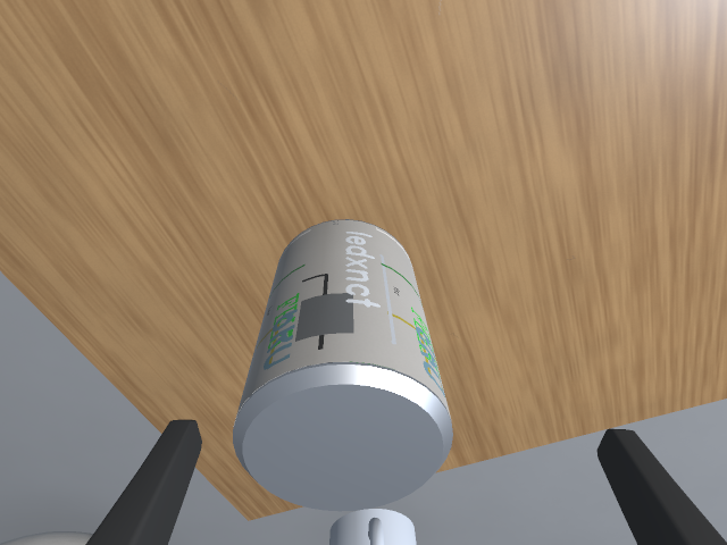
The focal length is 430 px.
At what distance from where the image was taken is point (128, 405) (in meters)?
0.283

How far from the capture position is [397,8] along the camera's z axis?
0.169m

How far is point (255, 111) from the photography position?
18.8cm

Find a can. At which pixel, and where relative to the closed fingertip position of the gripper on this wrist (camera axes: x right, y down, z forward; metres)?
(343, 376), offset (-0.015, -0.012, 0.015)

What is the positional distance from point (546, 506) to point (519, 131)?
0.323 meters

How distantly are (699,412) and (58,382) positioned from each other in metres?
0.435

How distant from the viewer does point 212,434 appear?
11.78 inches

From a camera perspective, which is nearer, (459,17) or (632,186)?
(459,17)

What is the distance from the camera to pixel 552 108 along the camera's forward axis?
19.1 centimetres

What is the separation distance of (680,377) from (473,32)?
0.261 metres

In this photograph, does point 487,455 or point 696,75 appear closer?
point 696,75

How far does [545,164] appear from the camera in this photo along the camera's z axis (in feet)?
0.672

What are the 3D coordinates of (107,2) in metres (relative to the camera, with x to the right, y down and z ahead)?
(-0.099, -0.105, 0.165)

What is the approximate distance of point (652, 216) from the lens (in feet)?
0.726

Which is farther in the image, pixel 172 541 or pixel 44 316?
pixel 172 541

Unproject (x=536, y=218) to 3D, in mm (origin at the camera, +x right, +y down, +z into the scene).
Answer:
(89, -28, 220)

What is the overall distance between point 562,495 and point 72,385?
378mm

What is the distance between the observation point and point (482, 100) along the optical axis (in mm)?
189
